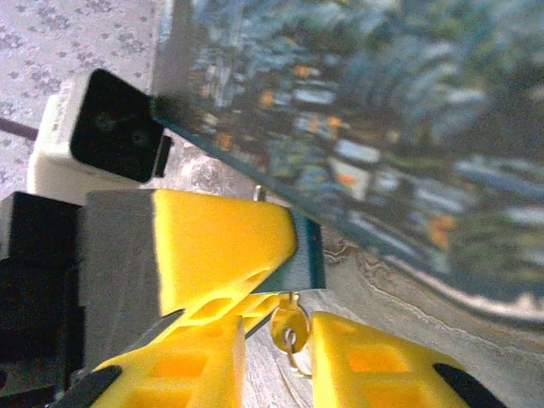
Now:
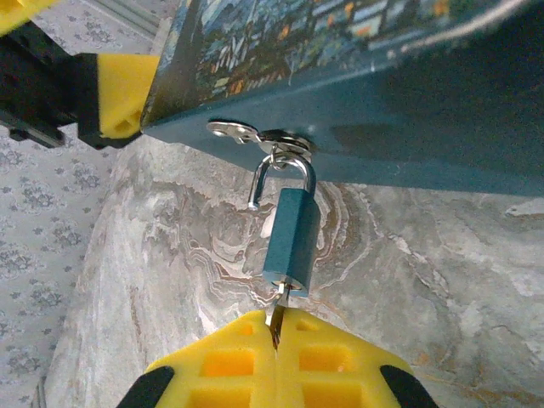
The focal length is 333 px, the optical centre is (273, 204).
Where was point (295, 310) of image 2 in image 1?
moved
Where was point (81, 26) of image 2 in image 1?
out of view
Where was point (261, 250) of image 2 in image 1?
hidden
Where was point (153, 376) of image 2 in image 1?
on the gripper
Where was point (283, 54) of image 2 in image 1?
moved
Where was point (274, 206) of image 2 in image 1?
hidden
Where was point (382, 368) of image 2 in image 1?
on the gripper
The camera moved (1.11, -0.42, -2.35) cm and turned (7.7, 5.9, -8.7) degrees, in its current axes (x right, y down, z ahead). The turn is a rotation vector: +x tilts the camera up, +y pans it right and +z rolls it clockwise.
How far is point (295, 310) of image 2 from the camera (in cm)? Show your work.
In image 1: it moved, so can't triangulate
Depth by eye ~ 9.0 cm
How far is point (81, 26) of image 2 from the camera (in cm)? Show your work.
In image 1: out of view, so can't triangulate
Depth by eye ~ 64.2 cm
